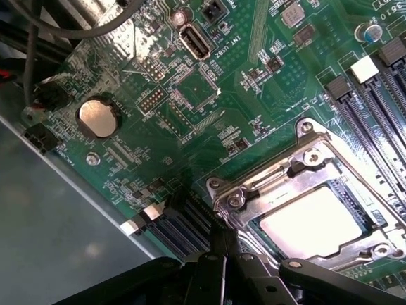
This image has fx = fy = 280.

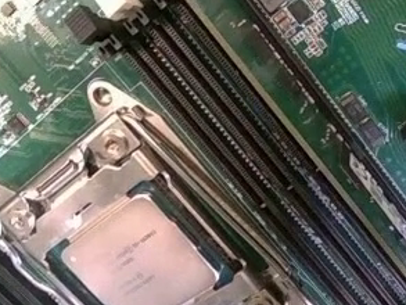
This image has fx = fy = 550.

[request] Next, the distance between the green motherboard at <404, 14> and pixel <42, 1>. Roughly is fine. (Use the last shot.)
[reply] ~99 mm
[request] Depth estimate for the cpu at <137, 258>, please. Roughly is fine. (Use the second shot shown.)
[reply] ~177 mm
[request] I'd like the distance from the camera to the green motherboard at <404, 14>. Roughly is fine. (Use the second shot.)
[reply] ~136 mm
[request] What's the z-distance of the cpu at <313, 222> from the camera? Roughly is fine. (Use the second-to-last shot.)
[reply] ~146 mm
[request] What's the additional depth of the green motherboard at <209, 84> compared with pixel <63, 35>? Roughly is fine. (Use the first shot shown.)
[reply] ~36 mm
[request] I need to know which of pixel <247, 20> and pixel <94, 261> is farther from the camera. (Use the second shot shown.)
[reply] Pixel <94, 261>
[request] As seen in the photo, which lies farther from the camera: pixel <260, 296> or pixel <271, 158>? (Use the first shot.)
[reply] Pixel <271, 158>
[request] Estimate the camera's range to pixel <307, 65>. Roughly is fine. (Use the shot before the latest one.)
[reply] ~119 mm
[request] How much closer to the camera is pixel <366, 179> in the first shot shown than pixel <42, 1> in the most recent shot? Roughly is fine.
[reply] 26 mm
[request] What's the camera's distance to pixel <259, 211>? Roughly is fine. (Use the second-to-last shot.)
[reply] ~148 mm
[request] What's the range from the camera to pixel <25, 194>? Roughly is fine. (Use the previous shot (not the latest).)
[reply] ~165 mm
